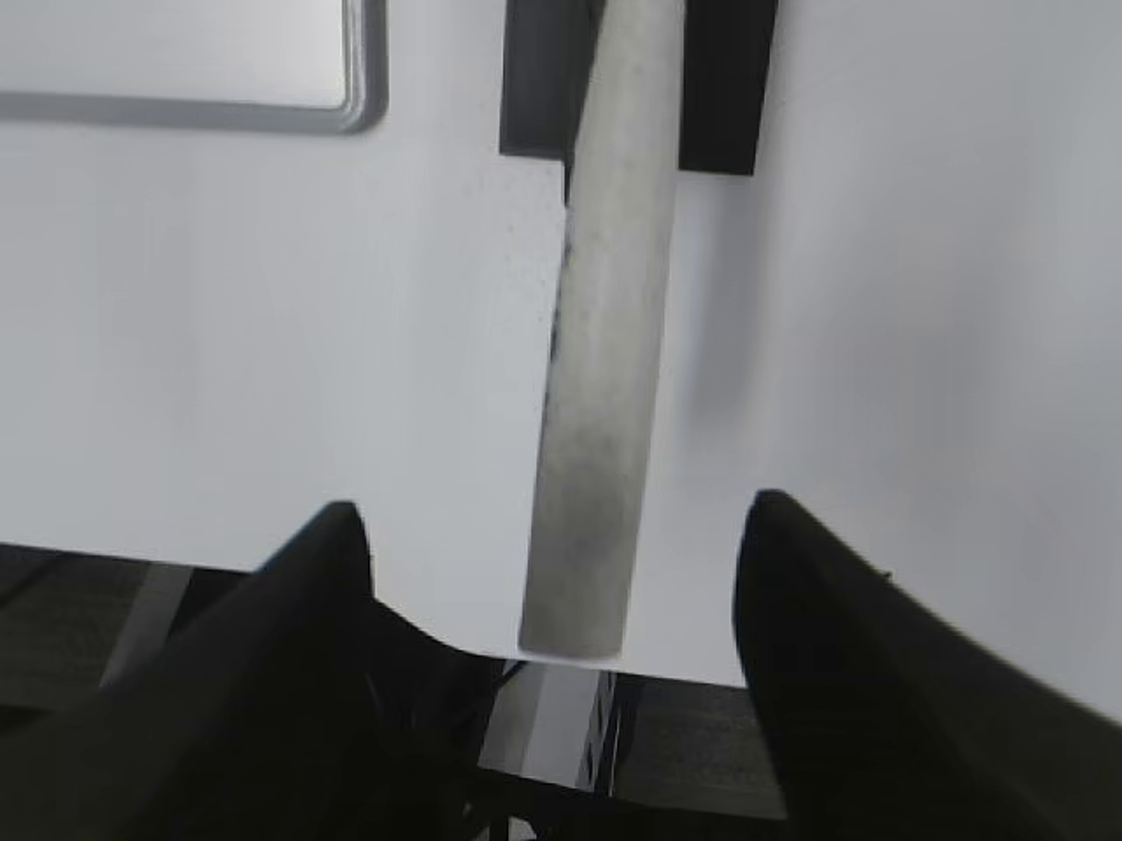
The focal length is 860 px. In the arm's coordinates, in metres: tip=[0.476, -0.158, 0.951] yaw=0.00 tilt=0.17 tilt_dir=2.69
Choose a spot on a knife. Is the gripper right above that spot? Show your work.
Knife: pixel (596, 403)
Going straight down, the gripper lands at: (573, 494)
Offset right in the picture ≈ 0.004 m
Offset up in the picture ≈ 0.015 m
Picture right, in the arm's axes = (cos(yaw), sin(yaw)) = (cos(0.00), sin(0.00)) = (1.000, 0.000)
Picture up, in the arm's axes = (-sin(yaw), cos(yaw)) = (0.000, 1.000)
Move = offset right × picture right + offset up × picture up = 0.004 × (1.000, 0.000) + 0.015 × (0.000, 1.000) = (0.004, 0.015) m
Goal = tip + move = (0.476, -0.158) + (0.004, 0.015) = (0.480, -0.143) m
Length of the move = √(0.004² + 0.015²) = 0.016 m
Lined up (within 0.02 m)? 0.016 < 0.02, so yes
